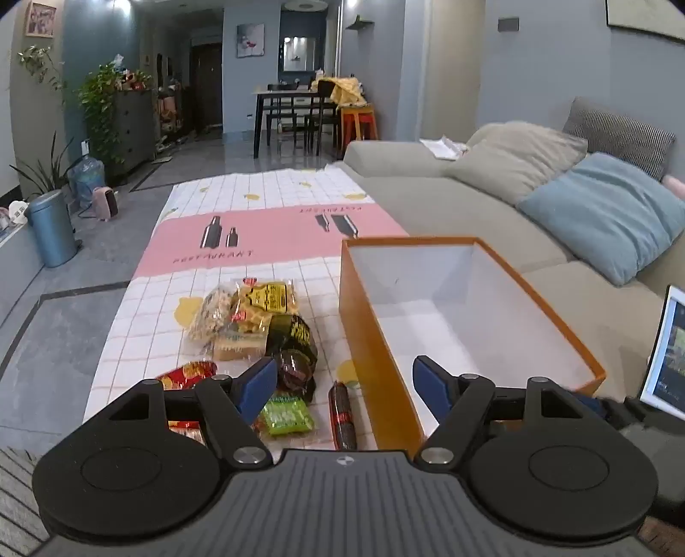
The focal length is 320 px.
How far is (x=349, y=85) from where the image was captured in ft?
8.997

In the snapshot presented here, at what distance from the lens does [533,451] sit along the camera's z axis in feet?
0.179

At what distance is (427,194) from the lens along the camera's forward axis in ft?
3.149

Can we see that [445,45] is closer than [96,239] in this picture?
No

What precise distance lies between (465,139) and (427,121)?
0.431 metres

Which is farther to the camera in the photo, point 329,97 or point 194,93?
point 194,93

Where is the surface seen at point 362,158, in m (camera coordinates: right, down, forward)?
(0.073, -0.513, 1.204)

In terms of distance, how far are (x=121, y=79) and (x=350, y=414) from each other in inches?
142.00

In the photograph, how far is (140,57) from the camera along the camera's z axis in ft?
8.937

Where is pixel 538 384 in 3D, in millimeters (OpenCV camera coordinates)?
(60, 30, 82)

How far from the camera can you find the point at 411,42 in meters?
2.062

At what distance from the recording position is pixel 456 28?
2022 millimetres

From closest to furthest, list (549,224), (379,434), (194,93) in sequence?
(379,434) → (549,224) → (194,93)

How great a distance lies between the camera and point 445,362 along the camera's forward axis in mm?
398

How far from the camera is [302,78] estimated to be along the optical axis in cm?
430.9

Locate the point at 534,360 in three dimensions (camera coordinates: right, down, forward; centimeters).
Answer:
(23.6, 9.0, 34.0)

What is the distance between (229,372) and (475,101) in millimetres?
3121

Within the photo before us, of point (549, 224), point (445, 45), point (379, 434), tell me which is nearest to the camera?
point (379, 434)

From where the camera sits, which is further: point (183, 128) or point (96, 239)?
point (183, 128)

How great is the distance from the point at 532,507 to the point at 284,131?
16.104 feet

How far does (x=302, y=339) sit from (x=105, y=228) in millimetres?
2035

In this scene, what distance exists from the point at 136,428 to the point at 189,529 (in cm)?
3.5

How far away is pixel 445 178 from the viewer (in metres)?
1.121
